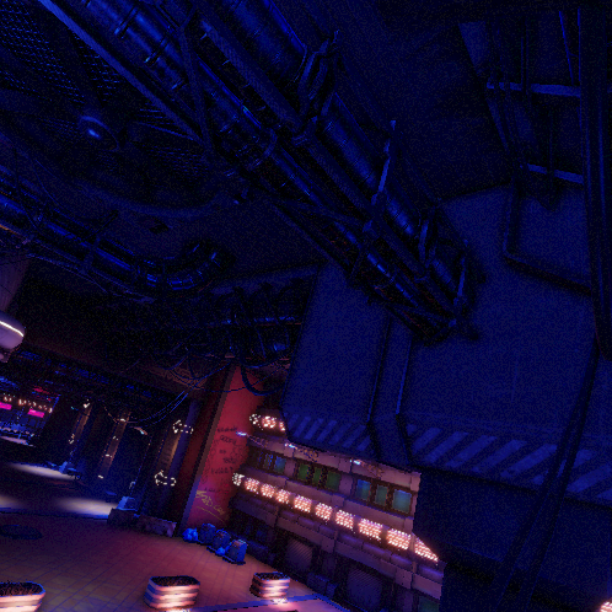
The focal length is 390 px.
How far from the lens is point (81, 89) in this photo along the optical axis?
23.1ft

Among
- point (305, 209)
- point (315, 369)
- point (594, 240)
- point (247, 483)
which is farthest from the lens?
point (247, 483)

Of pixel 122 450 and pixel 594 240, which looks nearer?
pixel 594 240

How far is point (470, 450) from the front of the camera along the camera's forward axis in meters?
6.14

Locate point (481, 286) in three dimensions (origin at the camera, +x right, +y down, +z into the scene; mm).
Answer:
(3063, -300, 6930)

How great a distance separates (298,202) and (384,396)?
16.9 ft

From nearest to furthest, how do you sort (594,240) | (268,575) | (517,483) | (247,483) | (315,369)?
(594,240)
(517,483)
(315,369)
(268,575)
(247,483)

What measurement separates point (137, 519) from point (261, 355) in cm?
1846

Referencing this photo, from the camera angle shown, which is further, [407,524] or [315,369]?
[407,524]

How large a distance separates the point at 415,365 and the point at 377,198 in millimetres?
3668

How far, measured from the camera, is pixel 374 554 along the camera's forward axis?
21.1m

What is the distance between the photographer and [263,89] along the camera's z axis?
125 inches

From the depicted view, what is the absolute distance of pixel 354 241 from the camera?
4897 millimetres

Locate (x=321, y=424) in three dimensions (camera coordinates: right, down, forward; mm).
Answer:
(394, 3043, 9753)

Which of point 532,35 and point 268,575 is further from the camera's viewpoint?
point 268,575

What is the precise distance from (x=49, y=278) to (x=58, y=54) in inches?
725

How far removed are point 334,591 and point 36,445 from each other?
43059mm

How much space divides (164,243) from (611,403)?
12973 millimetres

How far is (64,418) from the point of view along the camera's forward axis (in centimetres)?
4596

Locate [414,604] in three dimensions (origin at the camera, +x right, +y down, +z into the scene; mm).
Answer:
(5606, 15370, 19005)

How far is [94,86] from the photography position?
22.6 feet

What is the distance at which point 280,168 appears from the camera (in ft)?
13.2

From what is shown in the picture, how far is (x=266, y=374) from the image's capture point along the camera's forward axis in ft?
102
